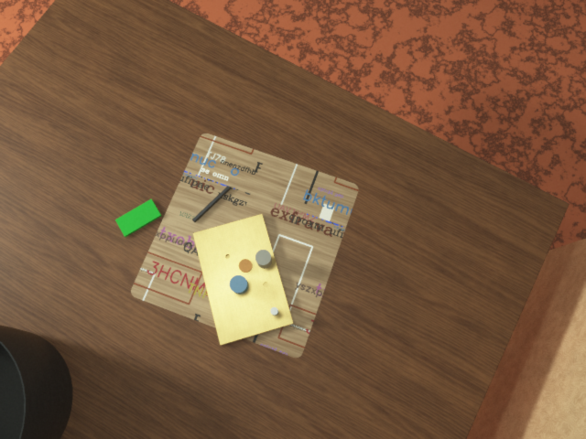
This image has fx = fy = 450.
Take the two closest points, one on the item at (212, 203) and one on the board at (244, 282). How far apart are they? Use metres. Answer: 0.02
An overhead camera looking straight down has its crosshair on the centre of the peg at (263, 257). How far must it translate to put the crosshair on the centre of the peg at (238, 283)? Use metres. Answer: 0.06
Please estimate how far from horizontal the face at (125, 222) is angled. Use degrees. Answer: 0
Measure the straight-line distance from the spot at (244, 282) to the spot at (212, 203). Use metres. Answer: 0.15
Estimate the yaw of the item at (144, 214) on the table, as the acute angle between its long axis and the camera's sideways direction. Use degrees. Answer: 33
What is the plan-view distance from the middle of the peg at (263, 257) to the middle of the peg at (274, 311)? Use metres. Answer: 0.08
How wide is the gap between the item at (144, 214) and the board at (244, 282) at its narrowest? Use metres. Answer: 0.06
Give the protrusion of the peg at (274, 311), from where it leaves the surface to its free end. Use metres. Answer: 0.03
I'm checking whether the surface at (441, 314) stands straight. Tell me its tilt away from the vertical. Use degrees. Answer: 90
